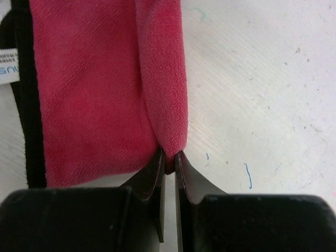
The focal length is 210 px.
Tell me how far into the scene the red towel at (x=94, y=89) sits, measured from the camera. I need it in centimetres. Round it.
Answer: approx. 16 centimetres
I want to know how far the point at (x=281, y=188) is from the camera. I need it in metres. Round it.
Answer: approx. 0.20 metres
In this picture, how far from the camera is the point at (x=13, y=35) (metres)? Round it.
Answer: approx. 0.14 metres
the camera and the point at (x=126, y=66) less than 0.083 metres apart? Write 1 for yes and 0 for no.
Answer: 0
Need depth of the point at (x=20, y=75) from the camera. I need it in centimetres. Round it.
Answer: approx. 15 centimetres
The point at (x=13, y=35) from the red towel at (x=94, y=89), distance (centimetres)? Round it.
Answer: approx. 7 centimetres
